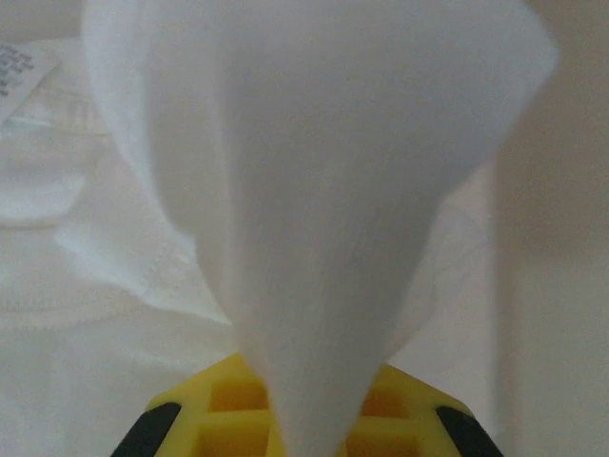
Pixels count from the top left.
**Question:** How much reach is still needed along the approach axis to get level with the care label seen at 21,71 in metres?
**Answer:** About 0.074m along the axis.

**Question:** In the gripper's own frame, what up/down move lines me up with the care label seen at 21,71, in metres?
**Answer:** The gripper should go 0.063m up.

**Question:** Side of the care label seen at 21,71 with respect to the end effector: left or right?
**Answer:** The answer is left.

